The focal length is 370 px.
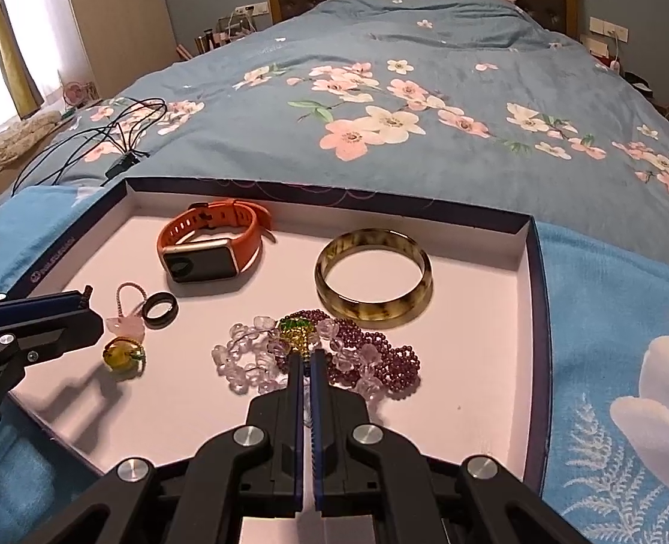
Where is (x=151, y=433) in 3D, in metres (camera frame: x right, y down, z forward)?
(-0.081, 0.074, 0.141)

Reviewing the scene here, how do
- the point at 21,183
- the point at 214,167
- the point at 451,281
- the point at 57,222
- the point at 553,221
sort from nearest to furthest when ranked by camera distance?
the point at 451,281, the point at 57,222, the point at 553,221, the point at 214,167, the point at 21,183

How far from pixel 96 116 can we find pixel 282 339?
106.7 centimetres

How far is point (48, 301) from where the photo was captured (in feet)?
0.458

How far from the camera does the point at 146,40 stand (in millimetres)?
2019

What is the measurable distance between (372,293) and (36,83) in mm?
2763

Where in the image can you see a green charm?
(295,330)

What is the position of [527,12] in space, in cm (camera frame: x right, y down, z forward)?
(100.6, -129.1, 132.5)

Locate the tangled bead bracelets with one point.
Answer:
(343, 357)

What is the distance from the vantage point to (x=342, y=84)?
567 millimetres

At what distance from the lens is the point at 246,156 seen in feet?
1.453

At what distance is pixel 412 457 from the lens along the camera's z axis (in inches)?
2.85

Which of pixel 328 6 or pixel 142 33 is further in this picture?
pixel 142 33

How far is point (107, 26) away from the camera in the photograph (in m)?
1.667

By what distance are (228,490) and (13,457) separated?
0.574 ft

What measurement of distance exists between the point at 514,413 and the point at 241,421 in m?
0.117

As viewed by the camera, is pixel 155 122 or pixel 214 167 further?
pixel 155 122

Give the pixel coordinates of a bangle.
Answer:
(373, 285)

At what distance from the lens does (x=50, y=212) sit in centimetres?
30.1

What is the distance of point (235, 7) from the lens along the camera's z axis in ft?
6.467
